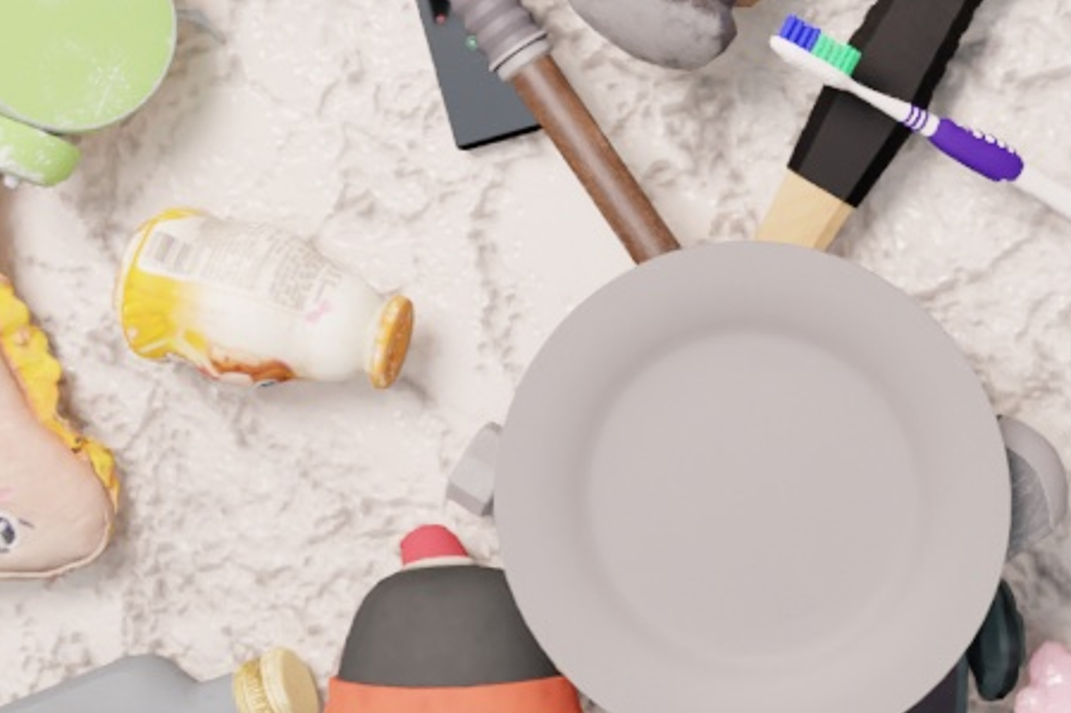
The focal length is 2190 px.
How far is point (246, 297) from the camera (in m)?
0.799
